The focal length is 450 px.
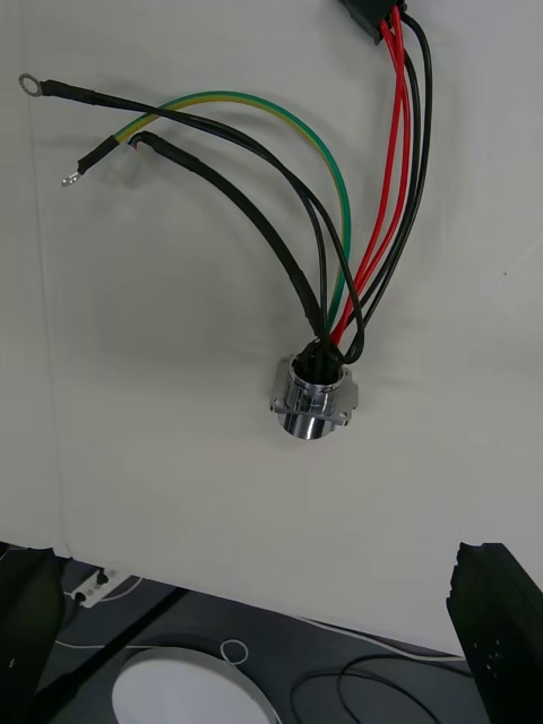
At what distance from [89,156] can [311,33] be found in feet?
0.311

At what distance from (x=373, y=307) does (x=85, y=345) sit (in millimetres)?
136

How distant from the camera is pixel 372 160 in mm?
162

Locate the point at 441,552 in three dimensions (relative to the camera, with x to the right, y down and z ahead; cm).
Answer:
(8.3, 9.2, 21.0)

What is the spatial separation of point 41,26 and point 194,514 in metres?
0.224

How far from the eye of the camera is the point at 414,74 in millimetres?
149

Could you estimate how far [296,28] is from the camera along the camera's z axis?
154mm

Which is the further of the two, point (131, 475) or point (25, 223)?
point (131, 475)

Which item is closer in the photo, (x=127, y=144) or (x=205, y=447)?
(x=127, y=144)

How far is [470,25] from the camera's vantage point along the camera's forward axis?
0.473ft

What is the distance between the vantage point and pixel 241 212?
0.585 feet

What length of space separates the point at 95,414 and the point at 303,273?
0.128m

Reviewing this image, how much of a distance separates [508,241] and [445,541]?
5.39 inches

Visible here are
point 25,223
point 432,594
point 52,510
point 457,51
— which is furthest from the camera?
point 52,510

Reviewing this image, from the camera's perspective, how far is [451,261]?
168mm

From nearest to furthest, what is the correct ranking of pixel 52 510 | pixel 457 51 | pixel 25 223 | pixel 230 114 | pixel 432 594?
pixel 457 51 → pixel 230 114 → pixel 25 223 → pixel 432 594 → pixel 52 510

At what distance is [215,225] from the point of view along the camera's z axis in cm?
18.2

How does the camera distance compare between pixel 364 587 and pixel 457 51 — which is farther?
pixel 364 587

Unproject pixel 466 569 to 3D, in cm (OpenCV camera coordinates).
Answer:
(4.4, 4.7, 9.8)

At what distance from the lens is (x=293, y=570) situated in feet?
0.760

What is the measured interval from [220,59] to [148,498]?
20.4 cm

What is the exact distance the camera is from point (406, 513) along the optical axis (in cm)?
20.7

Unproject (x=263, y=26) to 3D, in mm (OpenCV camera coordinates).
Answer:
(-2, -118, 155)
